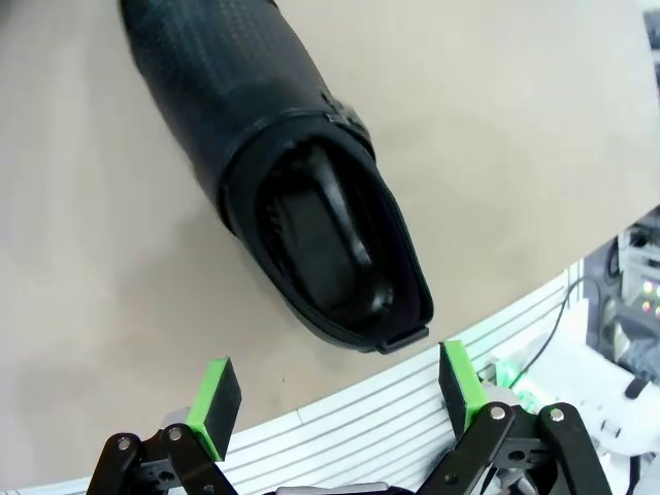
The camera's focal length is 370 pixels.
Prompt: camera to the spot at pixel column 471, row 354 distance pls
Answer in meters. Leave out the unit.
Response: 0.514

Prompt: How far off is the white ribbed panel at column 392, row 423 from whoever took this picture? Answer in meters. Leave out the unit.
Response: 0.498

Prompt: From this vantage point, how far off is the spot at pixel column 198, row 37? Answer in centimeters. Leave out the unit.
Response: 15.0

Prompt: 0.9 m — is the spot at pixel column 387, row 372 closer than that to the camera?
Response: yes

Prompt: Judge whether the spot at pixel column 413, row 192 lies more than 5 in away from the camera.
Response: yes

